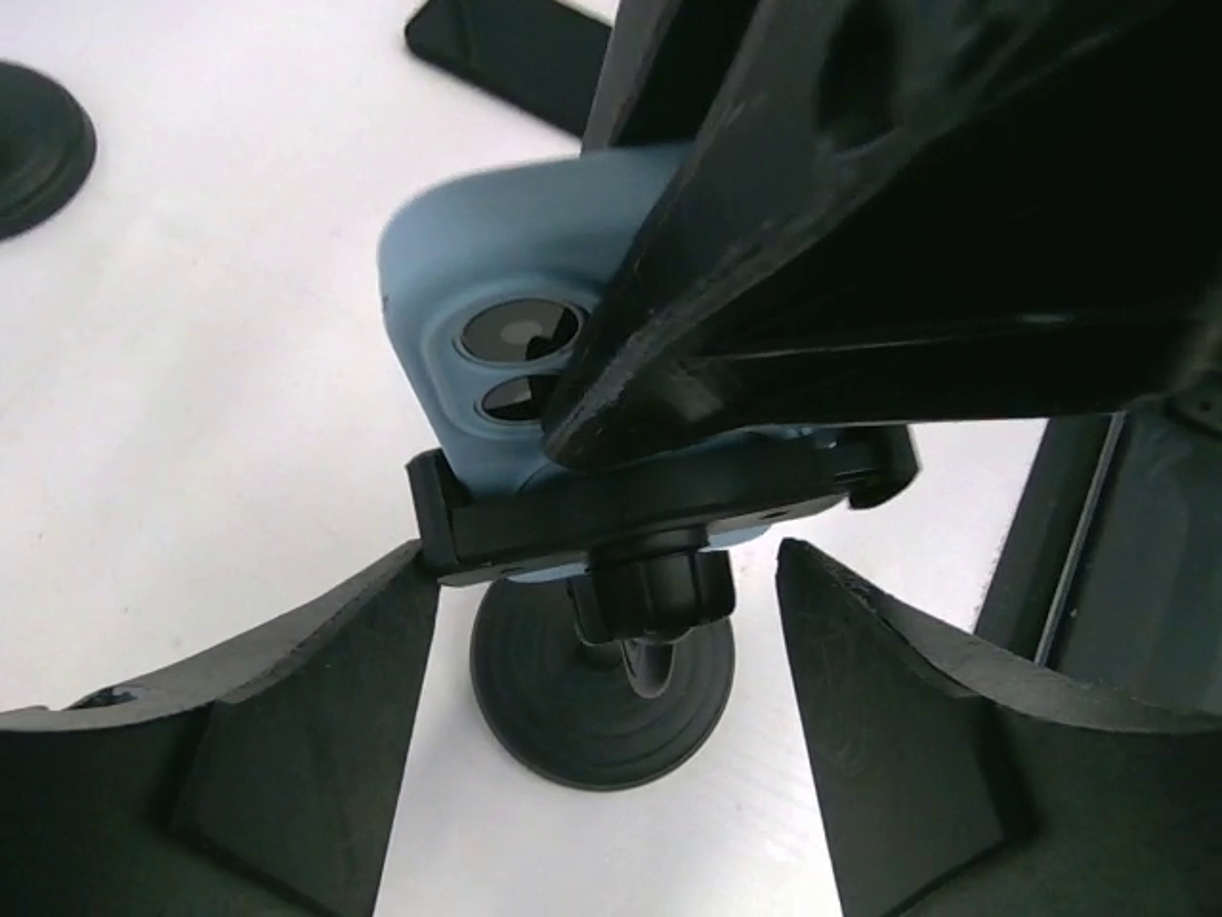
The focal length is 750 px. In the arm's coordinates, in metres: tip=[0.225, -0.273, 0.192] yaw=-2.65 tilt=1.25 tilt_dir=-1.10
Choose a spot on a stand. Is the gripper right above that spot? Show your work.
Stand: pixel (48, 144)
Spot straight below the gripper: (606, 556)
Offset right in the picture ~ -0.286 m
Offset up in the picture ~ 0.260 m
Picture right, in the arm's axes = (cos(yaw), sin(yaw)) = (cos(-2.65), sin(-2.65)) = (-0.882, -0.472)
Picture up, in the arm's axes = (-sin(yaw), cos(yaw)) = (0.472, -0.882)
Move = offset right * picture right + offset up * picture up = -0.286 * (-0.882, -0.472) + 0.260 * (0.472, -0.882) = (0.375, -0.094) m
Target = tip + move = (0.225, -0.273) + (0.375, -0.094) = (0.600, -0.367) m
Length of the move = sqrt(0.375**2 + (-0.094)**2) = 0.387 m
Lined up (within 0.02 m)? 0.387 >= 0.02, so no
